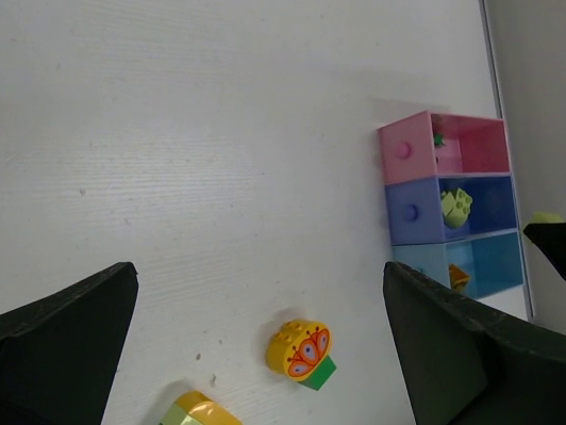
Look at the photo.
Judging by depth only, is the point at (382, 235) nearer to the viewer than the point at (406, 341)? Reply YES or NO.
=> NO
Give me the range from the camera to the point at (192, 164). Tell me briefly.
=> Depth: 38.6 cm.
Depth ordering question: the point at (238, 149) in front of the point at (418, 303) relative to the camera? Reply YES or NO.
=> NO
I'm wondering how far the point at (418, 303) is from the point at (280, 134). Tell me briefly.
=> 34.9 cm or so.
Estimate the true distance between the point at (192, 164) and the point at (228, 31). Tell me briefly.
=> Close to 14.6 cm.
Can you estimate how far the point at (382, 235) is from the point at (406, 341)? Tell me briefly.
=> Around 40.0 cm, point to point.
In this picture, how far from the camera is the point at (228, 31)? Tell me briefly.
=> The camera is 42.4 cm from the point at (228, 31).
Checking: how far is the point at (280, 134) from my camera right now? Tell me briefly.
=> I'd estimate 44.5 cm.
